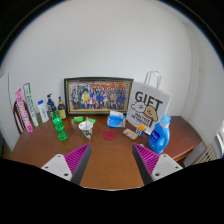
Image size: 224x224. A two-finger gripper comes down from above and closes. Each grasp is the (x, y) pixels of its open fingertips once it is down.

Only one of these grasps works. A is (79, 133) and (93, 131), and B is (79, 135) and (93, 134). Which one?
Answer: A

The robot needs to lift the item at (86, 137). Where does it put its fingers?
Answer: [[79, 133], [93, 132]]

